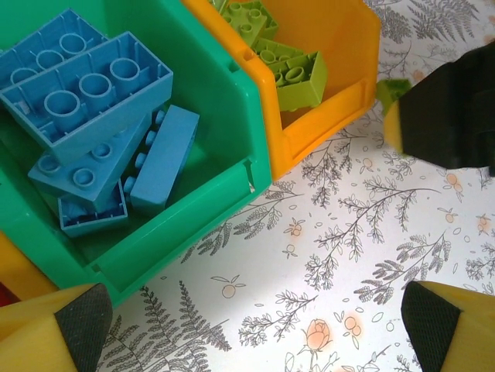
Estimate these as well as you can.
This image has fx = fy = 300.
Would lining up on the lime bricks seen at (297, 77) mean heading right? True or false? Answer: true
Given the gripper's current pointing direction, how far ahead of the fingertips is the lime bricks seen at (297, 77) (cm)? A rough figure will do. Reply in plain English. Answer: Ignoring sideways offset, the lime bricks seen at (297, 77) is ahead of the fingertips along the tool axis by 13 cm.
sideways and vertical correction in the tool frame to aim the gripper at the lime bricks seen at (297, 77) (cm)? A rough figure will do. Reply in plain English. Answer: Aligning the claw with the lime bricks seen at (297, 77) in the gripper's frame takes 3 cm to the right and 5 cm up.
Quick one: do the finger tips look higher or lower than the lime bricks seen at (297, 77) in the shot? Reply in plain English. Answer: The finger tips are lower in the shot.
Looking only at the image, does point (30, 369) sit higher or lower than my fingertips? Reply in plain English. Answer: In the image, point (30, 369) appears lower than the fingertips.
